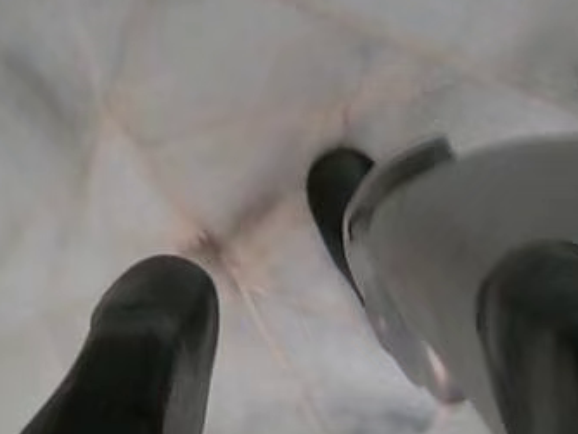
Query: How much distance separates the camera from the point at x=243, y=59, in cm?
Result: 57cm
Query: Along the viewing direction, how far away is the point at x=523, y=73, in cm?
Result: 57cm
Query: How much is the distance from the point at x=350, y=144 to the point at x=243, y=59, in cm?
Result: 11cm
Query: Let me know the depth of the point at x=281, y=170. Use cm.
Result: 58cm
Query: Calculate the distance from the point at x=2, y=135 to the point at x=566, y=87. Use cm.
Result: 46cm
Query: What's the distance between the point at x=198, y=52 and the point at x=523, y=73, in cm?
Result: 26cm
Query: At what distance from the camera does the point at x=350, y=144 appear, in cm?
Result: 58cm
